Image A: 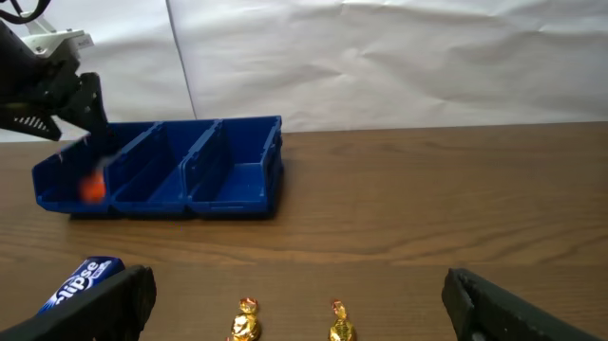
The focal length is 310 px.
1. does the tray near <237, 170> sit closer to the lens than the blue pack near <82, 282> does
No
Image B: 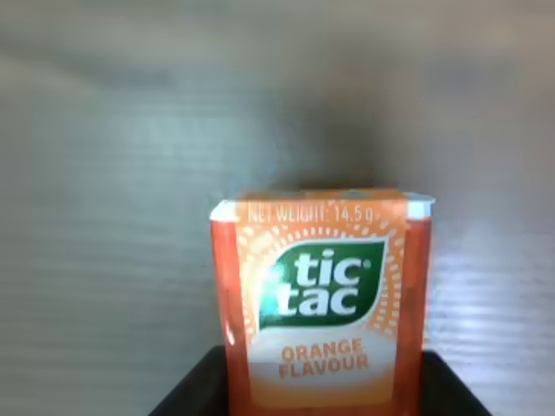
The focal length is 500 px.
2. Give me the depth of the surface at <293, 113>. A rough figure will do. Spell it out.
Five inches
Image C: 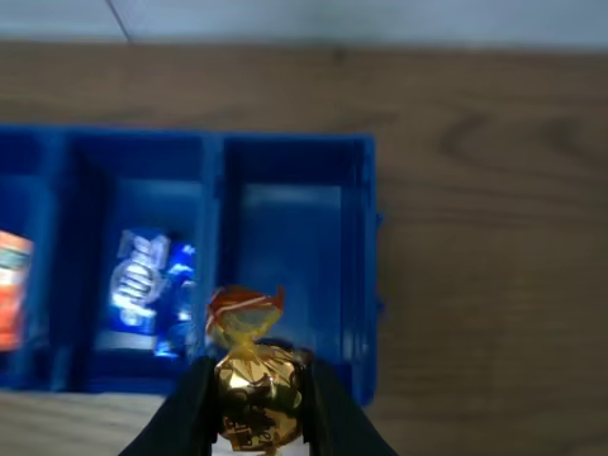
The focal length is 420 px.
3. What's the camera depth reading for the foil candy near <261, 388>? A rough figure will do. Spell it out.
Three inches
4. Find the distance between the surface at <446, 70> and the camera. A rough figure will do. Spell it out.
Fourteen inches
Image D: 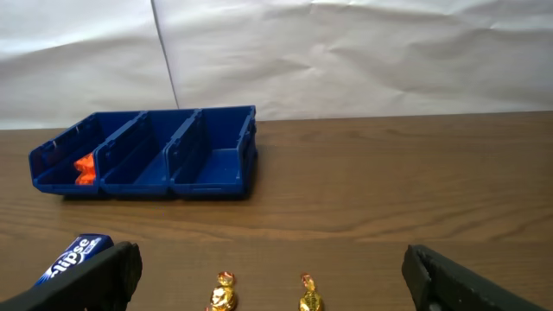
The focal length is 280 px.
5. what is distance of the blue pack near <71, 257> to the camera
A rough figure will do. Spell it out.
Eleven inches
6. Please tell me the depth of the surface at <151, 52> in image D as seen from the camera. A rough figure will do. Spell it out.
Twenty-two inches
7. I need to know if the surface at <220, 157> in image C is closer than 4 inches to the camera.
No
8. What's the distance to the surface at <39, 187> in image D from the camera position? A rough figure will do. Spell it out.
Fifteen inches
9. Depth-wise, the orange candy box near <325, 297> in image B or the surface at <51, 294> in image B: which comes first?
The orange candy box near <325, 297> in image B
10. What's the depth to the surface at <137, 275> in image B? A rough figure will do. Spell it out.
Five inches
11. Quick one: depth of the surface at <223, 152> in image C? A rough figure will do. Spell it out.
Ten inches
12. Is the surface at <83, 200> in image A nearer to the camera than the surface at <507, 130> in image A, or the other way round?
The surface at <83, 200> in image A
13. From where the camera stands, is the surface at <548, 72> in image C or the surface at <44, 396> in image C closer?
The surface at <44, 396> in image C
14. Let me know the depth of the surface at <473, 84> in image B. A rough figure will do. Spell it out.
Five inches
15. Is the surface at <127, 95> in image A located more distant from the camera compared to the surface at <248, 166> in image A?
Yes
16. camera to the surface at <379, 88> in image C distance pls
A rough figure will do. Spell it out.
Fourteen inches
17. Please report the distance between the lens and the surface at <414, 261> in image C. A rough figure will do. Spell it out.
Thirteen inches
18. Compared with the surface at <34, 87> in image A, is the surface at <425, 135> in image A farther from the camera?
Yes
